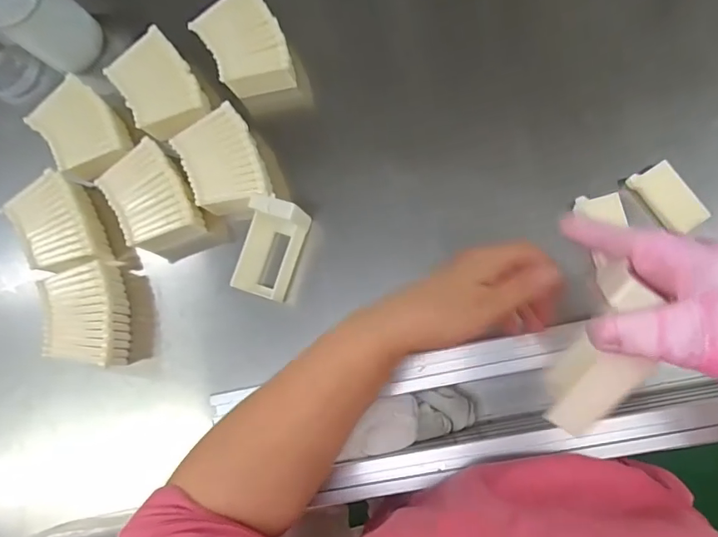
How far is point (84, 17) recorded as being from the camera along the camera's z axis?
657 mm

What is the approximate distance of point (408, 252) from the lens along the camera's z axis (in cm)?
54.8

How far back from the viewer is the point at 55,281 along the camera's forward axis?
22.89 inches

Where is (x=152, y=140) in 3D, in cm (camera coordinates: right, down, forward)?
(-22.5, -13.9, 59.4)

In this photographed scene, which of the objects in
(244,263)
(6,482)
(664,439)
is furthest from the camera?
(6,482)

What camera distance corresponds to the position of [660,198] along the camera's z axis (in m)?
0.46

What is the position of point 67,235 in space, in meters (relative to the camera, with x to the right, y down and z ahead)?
(-0.316, -0.032, 0.585)

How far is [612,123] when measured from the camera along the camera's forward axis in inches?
19.88

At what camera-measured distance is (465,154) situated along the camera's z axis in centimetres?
55.9

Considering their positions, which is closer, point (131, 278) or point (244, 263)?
point (244, 263)

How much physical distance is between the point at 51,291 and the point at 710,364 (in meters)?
0.62

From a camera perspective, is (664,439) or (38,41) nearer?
(664,439)

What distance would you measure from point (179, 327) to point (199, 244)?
0.10 m

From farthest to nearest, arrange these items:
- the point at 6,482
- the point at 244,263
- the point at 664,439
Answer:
the point at 6,482, the point at 244,263, the point at 664,439

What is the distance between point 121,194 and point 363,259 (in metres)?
0.28

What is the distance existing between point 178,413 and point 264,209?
270mm

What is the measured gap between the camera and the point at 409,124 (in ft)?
1.88

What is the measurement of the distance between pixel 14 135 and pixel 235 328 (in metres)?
0.48

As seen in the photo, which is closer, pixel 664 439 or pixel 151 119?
pixel 664 439

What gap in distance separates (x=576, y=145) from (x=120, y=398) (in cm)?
58.6

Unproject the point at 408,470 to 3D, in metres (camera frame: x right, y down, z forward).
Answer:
(0.040, 0.158, 0.358)

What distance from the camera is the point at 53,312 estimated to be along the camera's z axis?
581mm

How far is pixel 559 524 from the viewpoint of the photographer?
0.801ft
